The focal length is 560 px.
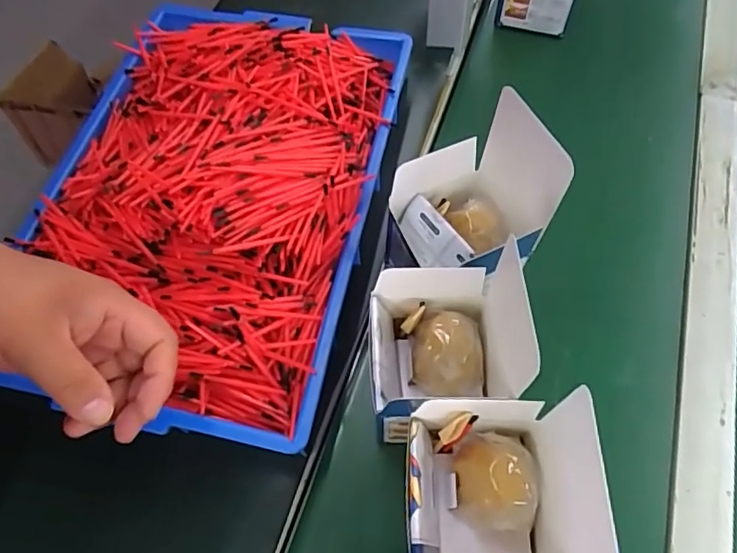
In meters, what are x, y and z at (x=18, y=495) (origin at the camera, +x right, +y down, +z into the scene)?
(-0.262, 0.164, 0.429)

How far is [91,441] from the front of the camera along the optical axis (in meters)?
0.44

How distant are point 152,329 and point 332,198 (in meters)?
0.18

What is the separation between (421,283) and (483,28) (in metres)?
0.45

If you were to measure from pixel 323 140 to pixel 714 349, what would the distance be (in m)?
0.36

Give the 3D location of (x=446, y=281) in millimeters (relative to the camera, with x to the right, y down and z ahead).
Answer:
(52, 3, 373)

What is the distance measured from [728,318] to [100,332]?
47.4 cm

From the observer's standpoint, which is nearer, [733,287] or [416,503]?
[416,503]

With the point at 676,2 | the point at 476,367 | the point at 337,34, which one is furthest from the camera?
the point at 676,2

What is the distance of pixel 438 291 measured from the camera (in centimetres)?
38.2

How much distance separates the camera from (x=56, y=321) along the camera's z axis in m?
0.30

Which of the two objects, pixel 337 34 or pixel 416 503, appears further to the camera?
pixel 337 34

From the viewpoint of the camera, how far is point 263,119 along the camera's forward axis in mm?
472

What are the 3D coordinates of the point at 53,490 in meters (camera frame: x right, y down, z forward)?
(-0.239, 0.161, 0.434)

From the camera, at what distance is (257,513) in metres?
0.43

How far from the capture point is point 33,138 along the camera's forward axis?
0.98m

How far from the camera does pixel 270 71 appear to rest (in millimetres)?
510

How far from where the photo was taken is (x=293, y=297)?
439mm

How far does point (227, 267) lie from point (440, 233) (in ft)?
0.55

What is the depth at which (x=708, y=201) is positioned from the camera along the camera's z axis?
517 mm

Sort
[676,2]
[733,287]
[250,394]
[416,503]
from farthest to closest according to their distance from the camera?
[676,2] > [733,287] > [250,394] > [416,503]

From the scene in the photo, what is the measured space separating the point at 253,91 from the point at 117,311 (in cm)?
25.0

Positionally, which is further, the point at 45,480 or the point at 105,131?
the point at 105,131
